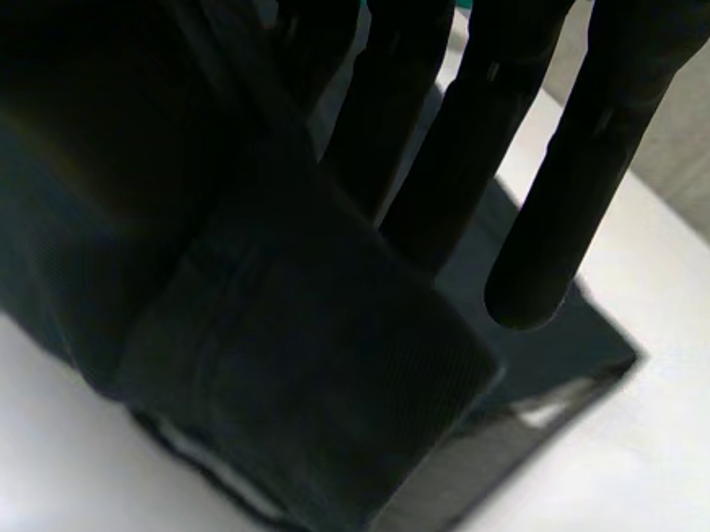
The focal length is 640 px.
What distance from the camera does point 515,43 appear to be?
0.124 meters

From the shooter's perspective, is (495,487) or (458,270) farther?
(458,270)

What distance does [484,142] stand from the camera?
0.133 m

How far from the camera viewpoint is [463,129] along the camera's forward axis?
0.437 ft

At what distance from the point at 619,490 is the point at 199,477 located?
21.3cm

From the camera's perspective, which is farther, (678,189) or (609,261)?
(678,189)

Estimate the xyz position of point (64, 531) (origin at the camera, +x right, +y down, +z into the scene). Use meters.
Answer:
(-0.095, 0.087, 0.199)

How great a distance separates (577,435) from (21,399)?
0.264 meters

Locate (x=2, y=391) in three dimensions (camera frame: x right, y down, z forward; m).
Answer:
(-0.129, 0.046, 0.225)

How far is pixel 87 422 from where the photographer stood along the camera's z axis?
0.229m

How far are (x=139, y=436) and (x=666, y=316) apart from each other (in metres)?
0.400

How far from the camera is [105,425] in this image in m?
0.230

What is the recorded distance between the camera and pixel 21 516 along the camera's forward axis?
19.8 cm

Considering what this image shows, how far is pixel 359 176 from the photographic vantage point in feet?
0.463

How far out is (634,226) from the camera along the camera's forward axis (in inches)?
22.96

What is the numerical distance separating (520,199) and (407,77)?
0.393 meters

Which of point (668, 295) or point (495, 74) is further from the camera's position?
point (668, 295)
